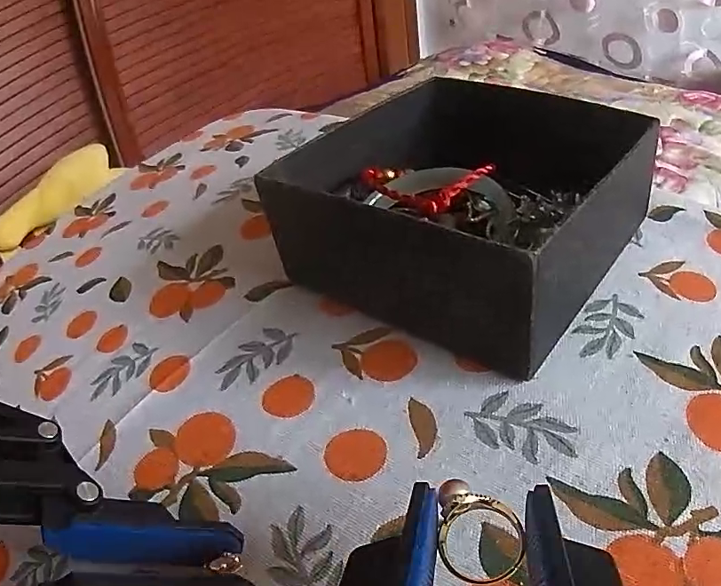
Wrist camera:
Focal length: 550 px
Can you tell me whether the yellow cloth @ 32,205 or the spot at 699,559 is closer to the camera?
the spot at 699,559
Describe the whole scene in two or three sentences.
An open black box holding a red braided cord, a pale curved band and a tangle of dark items sits on a white cloth printed with orange fruit and leaves. In the foreground, black and blue gripper jaws are around a gold-coloured ring with a round, pearl-like bead. A reddish-brown slatted panel and a yellow soft-looking object are at the left.
Please identify which of the spot at 503,537 and the spot at 305,253 is nearest the camera.
the spot at 503,537
Could you tell me how far apart the pearl @ 482,542 and the yellow cloth @ 32,205 really are, in metres? Round it.
0.69 meters
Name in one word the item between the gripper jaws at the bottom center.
Ring
Determine the distance from the spot at 574,160 to the spot at 591,443. Report lengths in metres. Round it.
0.14 meters
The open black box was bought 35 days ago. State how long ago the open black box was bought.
35 days ago
